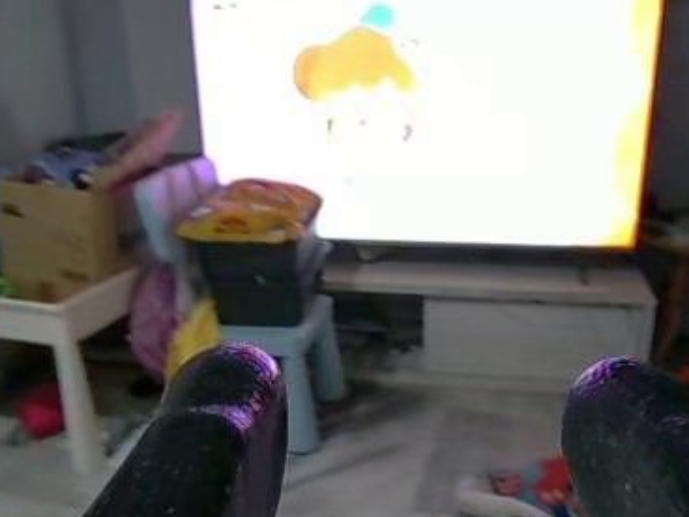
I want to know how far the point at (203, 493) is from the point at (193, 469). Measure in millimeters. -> Around 3 mm, point to point.
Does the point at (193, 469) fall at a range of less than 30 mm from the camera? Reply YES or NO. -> NO
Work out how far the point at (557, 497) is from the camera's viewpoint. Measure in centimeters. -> The point at (557, 497) sits about 121 cm away.
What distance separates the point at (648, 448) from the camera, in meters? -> I'd say 0.08 m.
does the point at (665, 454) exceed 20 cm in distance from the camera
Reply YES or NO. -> NO
